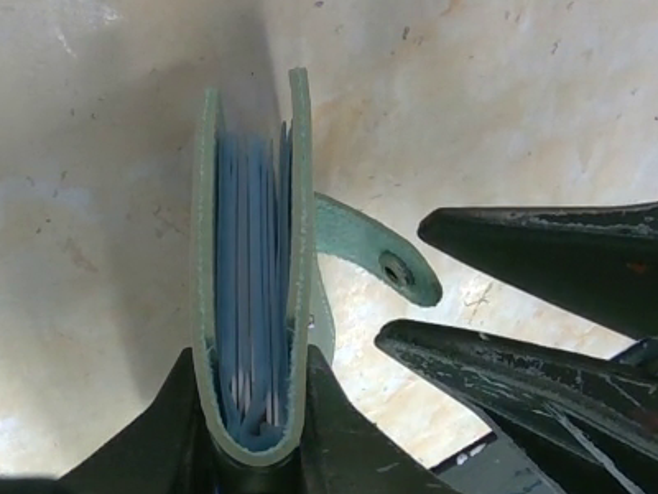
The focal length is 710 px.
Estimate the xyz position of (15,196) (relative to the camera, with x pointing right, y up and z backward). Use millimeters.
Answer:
(-61, 10, -133)

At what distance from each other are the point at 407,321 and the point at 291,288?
56 mm

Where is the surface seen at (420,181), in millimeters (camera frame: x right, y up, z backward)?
(25, 18, -207)

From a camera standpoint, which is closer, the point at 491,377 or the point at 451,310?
the point at 491,377

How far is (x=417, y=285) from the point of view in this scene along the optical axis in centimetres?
16.9

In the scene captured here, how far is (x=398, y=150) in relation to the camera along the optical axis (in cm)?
19.5

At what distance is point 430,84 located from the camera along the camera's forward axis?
189mm

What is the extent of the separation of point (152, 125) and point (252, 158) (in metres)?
0.033

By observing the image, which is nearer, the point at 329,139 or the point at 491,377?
the point at 491,377

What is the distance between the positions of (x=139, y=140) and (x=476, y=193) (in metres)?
0.118

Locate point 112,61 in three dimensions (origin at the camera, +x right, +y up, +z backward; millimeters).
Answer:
(-41, 35, -132)

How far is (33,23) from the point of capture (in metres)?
0.119

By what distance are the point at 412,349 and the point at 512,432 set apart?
3.3 cm

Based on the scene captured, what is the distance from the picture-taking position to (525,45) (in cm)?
20.5

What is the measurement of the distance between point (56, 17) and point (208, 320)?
0.206 ft

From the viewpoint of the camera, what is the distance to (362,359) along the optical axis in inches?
9.27

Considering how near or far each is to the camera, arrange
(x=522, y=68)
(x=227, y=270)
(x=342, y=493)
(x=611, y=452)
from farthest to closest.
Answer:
(x=522, y=68)
(x=611, y=452)
(x=227, y=270)
(x=342, y=493)

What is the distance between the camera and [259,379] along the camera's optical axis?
0.322ft

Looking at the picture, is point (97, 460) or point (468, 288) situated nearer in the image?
point (97, 460)

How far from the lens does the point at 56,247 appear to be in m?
0.144

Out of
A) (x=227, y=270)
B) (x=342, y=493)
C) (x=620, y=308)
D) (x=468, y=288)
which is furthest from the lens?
(x=468, y=288)

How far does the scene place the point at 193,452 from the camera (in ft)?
0.289

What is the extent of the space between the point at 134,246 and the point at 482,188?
11.6 centimetres
